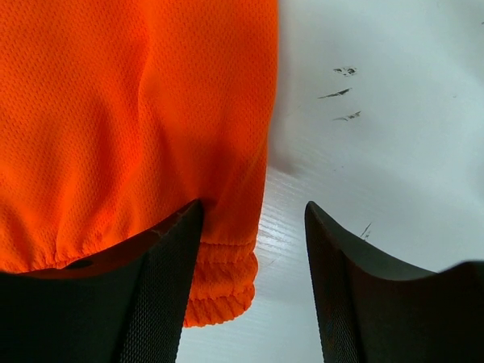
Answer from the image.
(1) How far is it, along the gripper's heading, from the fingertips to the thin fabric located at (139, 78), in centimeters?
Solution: Approx. 2.8 cm
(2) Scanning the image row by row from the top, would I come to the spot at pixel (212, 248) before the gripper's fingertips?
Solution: No
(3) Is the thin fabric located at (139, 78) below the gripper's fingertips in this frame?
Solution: No
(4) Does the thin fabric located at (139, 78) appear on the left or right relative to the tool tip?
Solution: Left
